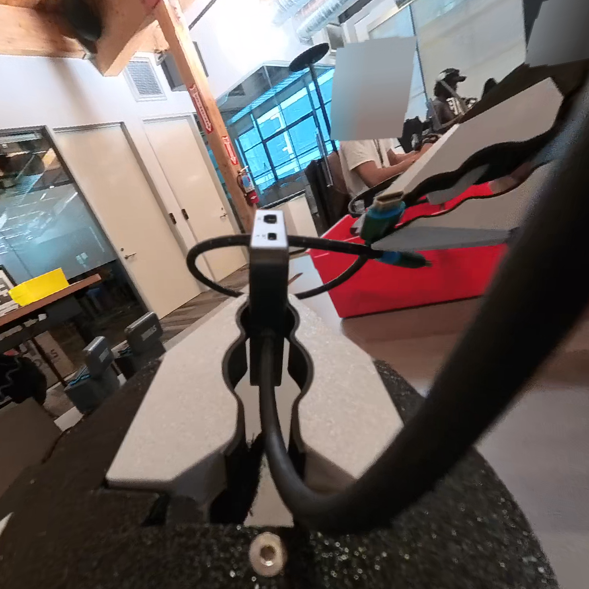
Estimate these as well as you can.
(1) Give the depth of the surface at 123,54 relative to the camera. Give it in meters. Just the number.
Solution: 3.83
(2) Report the depth difference of the surface at 38,387 with respect to the surface at 542,530. Give it in meters. Just the number.
Solution: 1.60
(3) Which lies at the greater depth: the surface at 187,325 or the surface at 200,461?
Solution: surface at 187,325
(4) Next, the distance between the surface at 38,387 and the surface at 542,530. Give it in meters. Just the number.
Solution: 2.35
